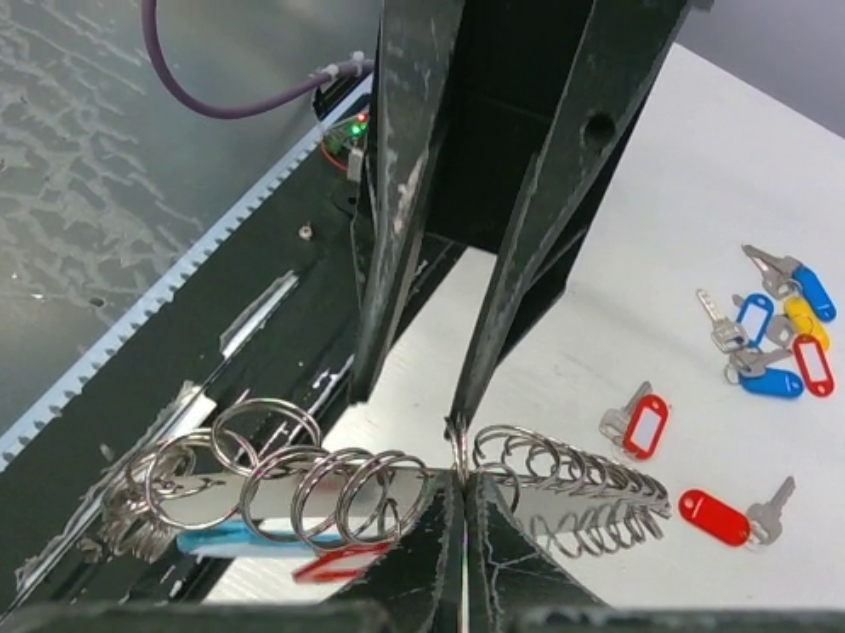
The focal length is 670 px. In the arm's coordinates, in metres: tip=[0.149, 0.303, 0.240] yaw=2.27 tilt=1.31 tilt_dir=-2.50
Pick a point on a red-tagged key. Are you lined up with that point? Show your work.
Red-tagged key: at (701, 509)
Going straight down, the gripper lands at: (379, 613)
Offset right in the image ≈ 0.196 m
Offset up in the image ≈ 0.067 m
Image right, in the arm's axes = (cos(yaw), sin(yaw)) = (cos(2.27), sin(2.27)) = (-0.644, 0.765)
Image up, in the arm's axes = (-sin(yaw), cos(yaw)) = (-0.765, -0.644)
Move = offset right × image right + offset up × image up = 0.196 × (-0.644, 0.765) + 0.067 × (-0.765, -0.644) = (-0.177, 0.107) m
Goal = tip + move = (0.149, 0.303) + (-0.177, 0.107) = (-0.028, 0.410) m
Distance to move = √((-0.177)² + 0.107²) = 0.207 m
Lined up (within 0.02 m)? 0.207 ≥ 0.02, so no
